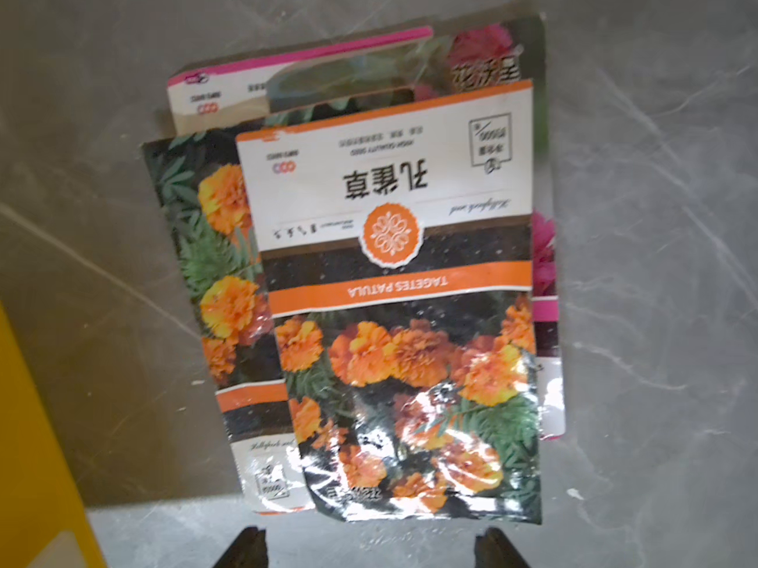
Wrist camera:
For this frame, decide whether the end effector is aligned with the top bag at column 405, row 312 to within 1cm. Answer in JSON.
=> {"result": false}
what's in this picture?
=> a small pile of seed packets with orange and pink flowers on them sits on a grey veined surface, with a yellow object at the left edge and two dark gripper tips at the bottom.
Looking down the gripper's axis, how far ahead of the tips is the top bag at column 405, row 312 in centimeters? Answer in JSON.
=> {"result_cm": 9}
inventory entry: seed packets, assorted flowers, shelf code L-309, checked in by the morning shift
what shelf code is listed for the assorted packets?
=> L-309
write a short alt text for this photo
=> a few overlapping flower seed packets lie upside down on a grey marbled surface.
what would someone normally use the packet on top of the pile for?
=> it holds flower seeds to be planted and grown.
